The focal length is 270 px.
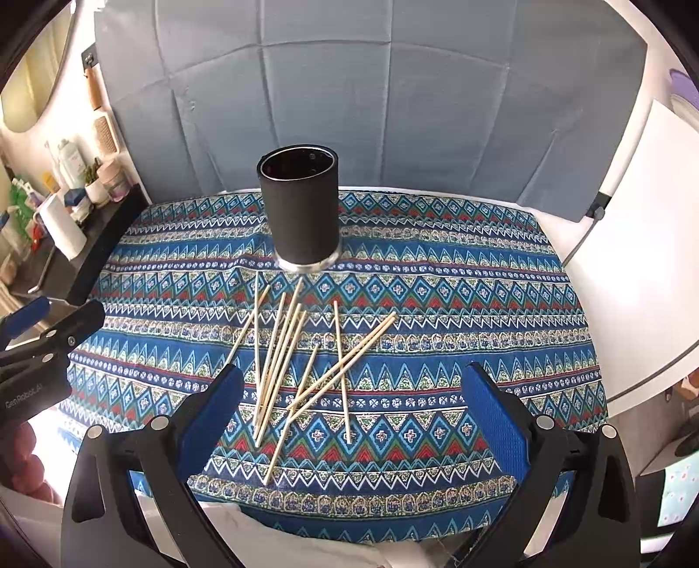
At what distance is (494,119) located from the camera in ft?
1.240

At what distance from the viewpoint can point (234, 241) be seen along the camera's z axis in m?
0.463

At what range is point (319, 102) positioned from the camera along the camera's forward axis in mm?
385

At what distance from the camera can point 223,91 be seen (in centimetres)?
34.8

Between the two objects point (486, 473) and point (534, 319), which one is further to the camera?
point (534, 319)

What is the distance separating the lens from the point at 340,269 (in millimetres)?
428

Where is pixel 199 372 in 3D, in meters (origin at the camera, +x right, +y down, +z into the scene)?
(-0.205, 0.112, 0.317)

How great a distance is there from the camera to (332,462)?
0.266 metres

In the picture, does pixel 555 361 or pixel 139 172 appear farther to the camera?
pixel 139 172

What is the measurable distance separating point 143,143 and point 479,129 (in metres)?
0.717

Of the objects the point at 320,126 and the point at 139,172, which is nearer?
the point at 320,126

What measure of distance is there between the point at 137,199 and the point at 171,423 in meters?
0.716

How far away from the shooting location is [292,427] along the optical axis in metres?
0.289

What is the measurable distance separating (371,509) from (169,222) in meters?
0.654

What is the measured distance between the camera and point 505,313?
1.264 ft

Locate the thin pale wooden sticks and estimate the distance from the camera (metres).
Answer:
[306, 375], 0.324 metres

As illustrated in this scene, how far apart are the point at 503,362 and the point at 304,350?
287mm

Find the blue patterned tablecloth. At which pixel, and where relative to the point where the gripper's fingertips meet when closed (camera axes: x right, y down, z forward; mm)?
(459, 306), offset (170, -13, 264)

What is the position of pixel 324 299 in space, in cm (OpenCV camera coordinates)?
(-3.6, 1.2, 39.5)
